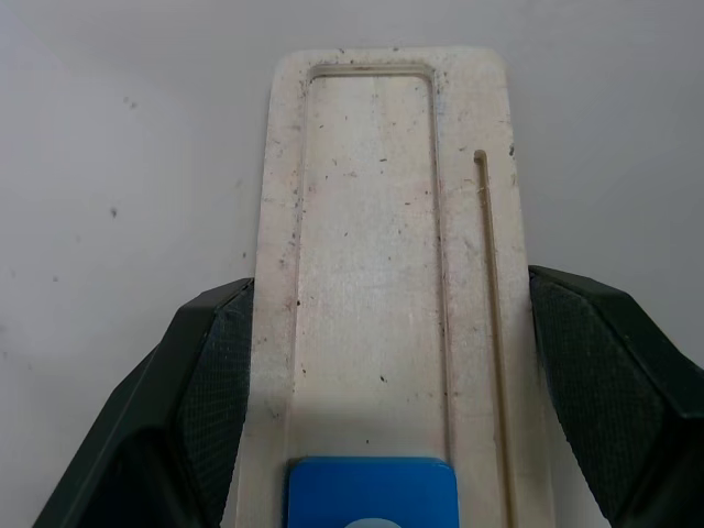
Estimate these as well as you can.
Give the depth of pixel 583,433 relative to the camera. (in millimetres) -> Roughly 75 mm.
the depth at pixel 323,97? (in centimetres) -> Roughly 11.1 cm.
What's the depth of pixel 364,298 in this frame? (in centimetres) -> Roughly 9.9 cm.
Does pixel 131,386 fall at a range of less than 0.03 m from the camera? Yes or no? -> No.
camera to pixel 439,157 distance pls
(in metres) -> Roughly 0.108 m.
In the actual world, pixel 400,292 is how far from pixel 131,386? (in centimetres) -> Roughly 5.8 cm.
